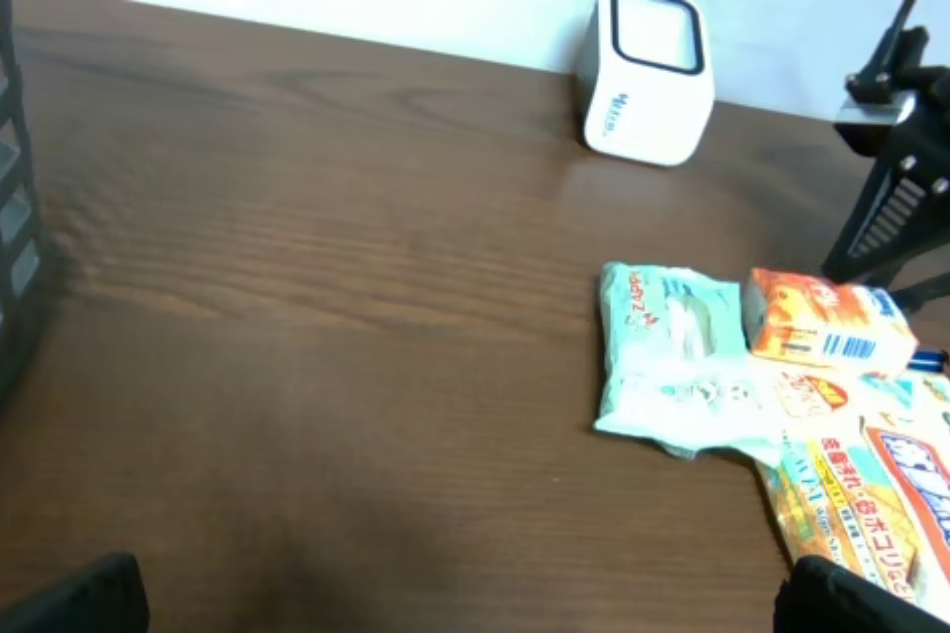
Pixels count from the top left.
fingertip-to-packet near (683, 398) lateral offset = Right by 4.0 inches.
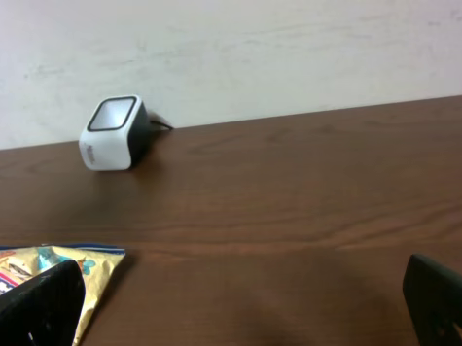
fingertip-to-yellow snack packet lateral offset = Left by 8.2 inches.
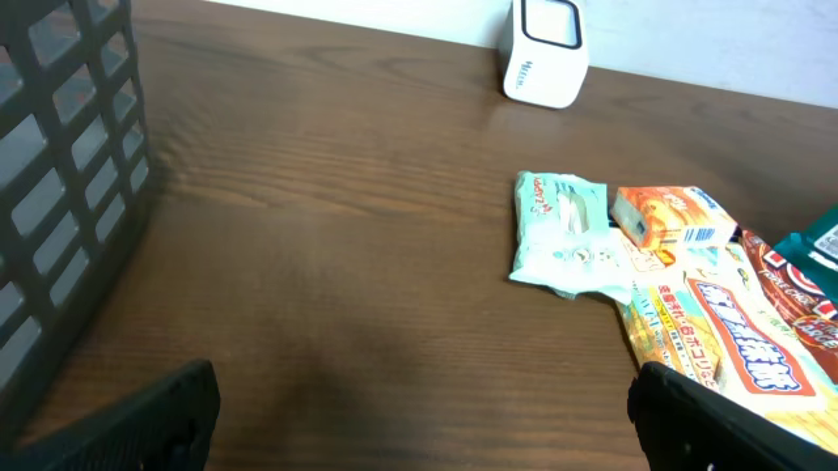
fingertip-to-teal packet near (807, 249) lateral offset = Right by 12.4 inches.
